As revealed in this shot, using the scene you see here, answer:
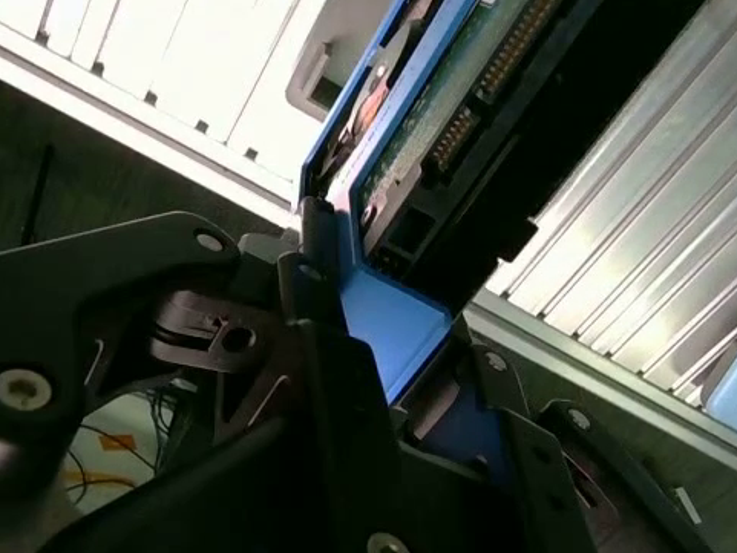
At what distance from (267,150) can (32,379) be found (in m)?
0.399

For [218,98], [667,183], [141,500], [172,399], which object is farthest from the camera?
[172,399]

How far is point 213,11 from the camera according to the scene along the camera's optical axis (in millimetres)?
404

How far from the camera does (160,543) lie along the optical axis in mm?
60

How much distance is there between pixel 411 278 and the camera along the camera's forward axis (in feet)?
0.437

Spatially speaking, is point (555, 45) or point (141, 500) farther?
point (555, 45)

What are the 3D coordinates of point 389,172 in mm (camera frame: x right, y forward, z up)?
(5, 147, 25)

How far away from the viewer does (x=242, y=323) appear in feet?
0.358

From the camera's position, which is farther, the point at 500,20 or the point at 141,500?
the point at 500,20

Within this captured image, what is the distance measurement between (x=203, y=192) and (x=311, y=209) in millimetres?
1229

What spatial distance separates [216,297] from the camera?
10.6 centimetres

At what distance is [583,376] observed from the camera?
562 millimetres

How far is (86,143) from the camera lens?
1254 mm

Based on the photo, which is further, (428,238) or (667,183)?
(667,183)

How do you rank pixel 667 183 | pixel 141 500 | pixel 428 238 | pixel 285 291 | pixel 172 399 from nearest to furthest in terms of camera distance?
pixel 141 500, pixel 285 291, pixel 428 238, pixel 667 183, pixel 172 399

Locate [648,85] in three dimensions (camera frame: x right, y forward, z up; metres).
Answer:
(0.196, 0.444, 0.134)

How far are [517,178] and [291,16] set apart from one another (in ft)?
1.098

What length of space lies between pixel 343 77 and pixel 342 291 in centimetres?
32.1

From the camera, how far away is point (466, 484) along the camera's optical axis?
0.298 feet

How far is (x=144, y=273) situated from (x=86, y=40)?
38.4cm

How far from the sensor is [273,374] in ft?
0.323

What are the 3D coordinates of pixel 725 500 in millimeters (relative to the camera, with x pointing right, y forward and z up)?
(1068, 1842, -671)

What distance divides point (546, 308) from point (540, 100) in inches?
17.04
